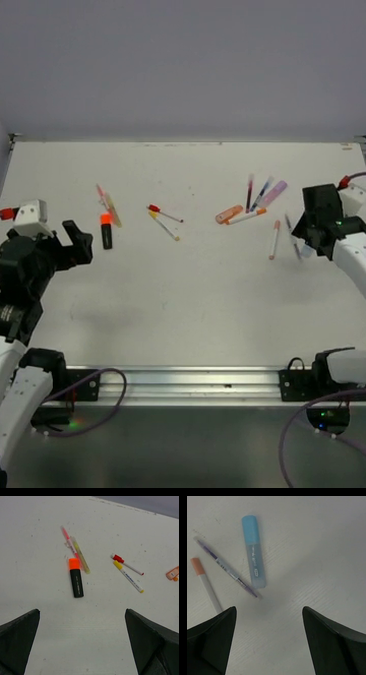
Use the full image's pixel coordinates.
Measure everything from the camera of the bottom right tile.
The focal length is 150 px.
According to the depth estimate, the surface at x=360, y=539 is 26.0 centimetres from the camera.
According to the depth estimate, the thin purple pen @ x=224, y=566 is 24.8 centimetres from the camera.
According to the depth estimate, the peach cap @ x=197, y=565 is 24.3 centimetres from the camera.
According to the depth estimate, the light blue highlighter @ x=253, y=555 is 25.1 centimetres from the camera.
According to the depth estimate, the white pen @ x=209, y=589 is 25.2 centimetres from the camera.
